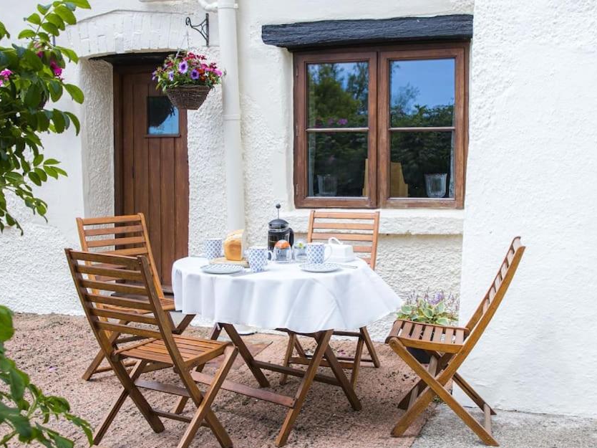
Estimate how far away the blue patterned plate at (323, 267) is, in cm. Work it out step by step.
Edges: (300, 268), (340, 267)
Physical span ≈ 20.6 cm
Apparent span = √((340 − 300)² + (268 − 267)²) = 40 px
Focal length ≈ 750 px
Distance from the camera = focal length × physical span ÷ apparent span = 750 × 20.6 ÷ 40 = 386.3 cm
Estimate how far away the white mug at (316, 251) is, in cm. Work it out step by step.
Edges: (305, 252), (330, 252)
Physical span ≈ 13.3 cm
Apparent span = 330 − 305 = 25 px
Distance from the camera = focal length × physical span ÷ apparent span = 750 × 13.3 ÷ 25 = 399.0 cm
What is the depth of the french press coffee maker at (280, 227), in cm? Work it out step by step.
Edges: (278, 203), (271, 251)
Physical span ≈ 27.9 cm
Apparent span = √((278 − 271)² + (251 − 203)²) = 49 px
Distance from the camera = focal length × physical span ÷ apparent span = 750 × 27.9 ÷ 49 = 427.0 cm
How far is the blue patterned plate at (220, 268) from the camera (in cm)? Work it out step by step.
Edges: (200, 268), (244, 268)
Physical span ≈ 22.1 cm
Apparent span = 244 − 200 = 44 px
Distance from the camera = focal length × physical span ÷ apparent span = 750 × 22.1 ÷ 44 = 376.7 cm
